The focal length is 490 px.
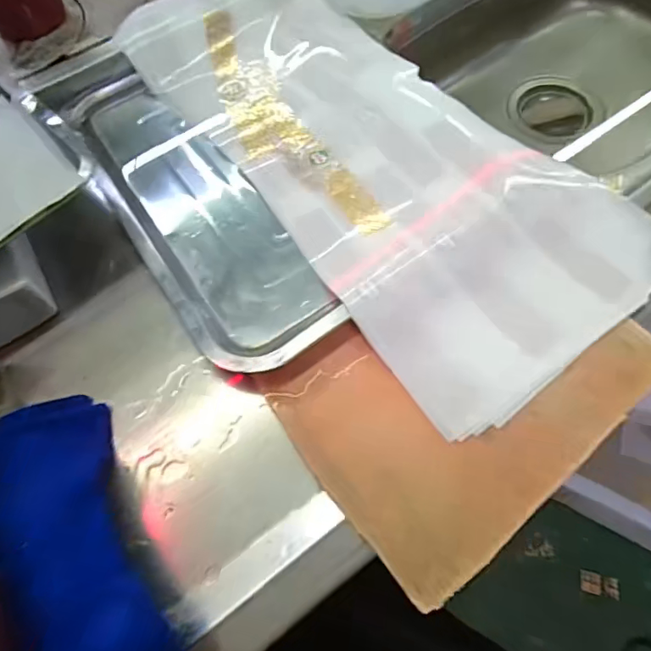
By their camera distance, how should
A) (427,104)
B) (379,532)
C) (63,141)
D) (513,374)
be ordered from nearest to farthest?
(379,532) < (513,374) < (63,141) < (427,104)

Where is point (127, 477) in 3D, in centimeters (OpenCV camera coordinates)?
(-12.0, 9.0, 30.5)

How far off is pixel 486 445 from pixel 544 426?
36 mm

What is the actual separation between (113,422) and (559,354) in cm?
28.8

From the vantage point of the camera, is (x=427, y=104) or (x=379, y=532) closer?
(x=379, y=532)

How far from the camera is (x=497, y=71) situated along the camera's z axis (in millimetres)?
579

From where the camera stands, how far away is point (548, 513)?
940 mm

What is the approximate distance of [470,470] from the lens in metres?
0.30

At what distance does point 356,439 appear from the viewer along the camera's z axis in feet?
0.99

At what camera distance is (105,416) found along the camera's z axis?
0.33 meters

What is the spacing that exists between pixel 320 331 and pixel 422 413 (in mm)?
80

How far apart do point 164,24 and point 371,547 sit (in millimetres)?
488

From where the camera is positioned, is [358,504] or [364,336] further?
[364,336]

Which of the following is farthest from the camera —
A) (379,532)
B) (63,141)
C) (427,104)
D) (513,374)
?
(427,104)

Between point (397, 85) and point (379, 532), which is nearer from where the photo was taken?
point (379, 532)

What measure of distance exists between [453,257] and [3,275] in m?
0.31

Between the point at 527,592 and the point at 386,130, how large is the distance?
0.83 meters

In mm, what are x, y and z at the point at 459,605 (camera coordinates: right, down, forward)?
(213, 445, 886)

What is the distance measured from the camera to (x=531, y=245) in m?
0.35

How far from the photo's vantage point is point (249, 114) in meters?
0.43

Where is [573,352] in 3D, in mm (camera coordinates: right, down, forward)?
(154, 14, 323)

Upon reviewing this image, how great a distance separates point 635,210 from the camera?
36.9cm

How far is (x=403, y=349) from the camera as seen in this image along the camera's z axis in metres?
0.32
